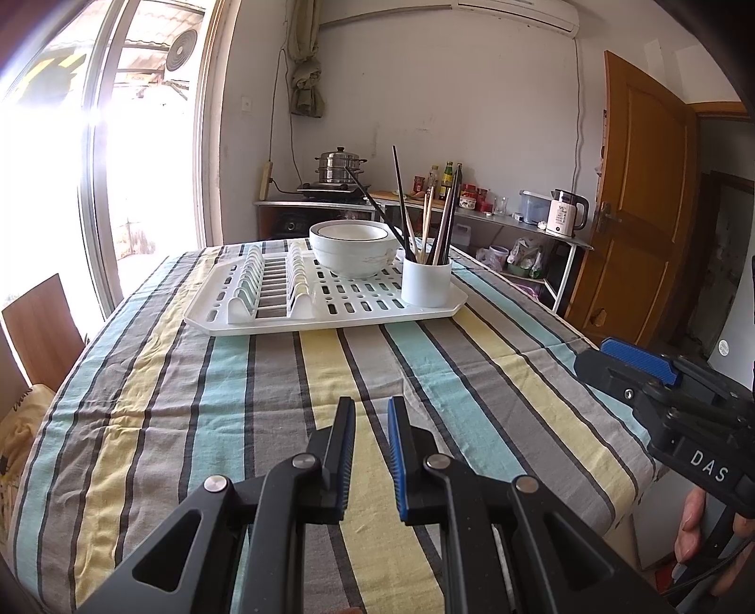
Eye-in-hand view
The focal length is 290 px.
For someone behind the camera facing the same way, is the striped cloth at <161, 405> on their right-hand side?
no
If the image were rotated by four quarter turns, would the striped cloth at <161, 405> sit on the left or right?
left
